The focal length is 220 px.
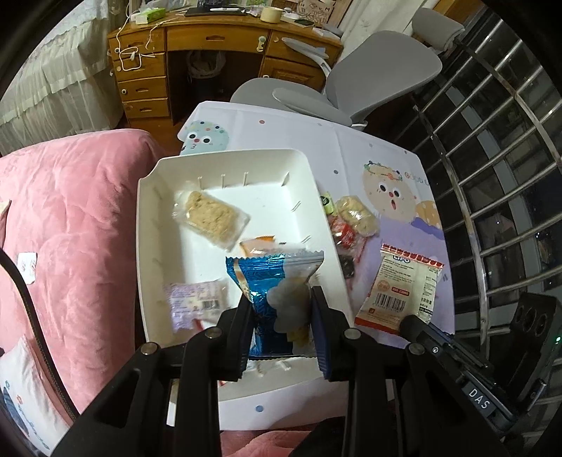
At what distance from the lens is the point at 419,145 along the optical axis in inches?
25.78

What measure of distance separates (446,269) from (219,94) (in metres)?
1.605

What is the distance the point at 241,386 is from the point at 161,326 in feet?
0.403

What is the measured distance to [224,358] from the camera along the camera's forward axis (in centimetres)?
6.9

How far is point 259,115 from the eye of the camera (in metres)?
0.438

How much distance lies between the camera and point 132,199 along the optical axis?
495mm

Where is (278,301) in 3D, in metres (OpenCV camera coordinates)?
(-0.001, 0.030, 0.100)

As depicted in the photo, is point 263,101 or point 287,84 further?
point 287,84

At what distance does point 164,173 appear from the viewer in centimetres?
27.9

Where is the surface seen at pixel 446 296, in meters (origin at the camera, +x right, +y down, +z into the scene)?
(0.423, 0.146, 0.413)

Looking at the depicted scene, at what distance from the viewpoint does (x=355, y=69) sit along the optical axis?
60.2cm

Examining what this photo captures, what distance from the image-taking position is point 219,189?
1.152ft

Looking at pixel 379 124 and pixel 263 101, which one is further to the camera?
pixel 379 124

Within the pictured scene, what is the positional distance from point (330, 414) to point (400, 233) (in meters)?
0.392

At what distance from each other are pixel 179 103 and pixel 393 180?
1.330 meters

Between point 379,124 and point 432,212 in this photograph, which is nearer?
point 432,212

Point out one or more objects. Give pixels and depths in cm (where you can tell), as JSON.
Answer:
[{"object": "white tray", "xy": [147, 246], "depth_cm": 24.2}, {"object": "cartoon tablecloth", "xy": [386, 158], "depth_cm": 50.5}, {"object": "pink blanket", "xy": [70, 210]}, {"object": "wooden desk", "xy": [202, 42]}, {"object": "pale purple packet", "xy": [197, 302], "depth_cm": 25.3}, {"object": "blue foil snack packet", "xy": [276, 278], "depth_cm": 10.4}]

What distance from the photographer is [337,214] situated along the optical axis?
376 millimetres
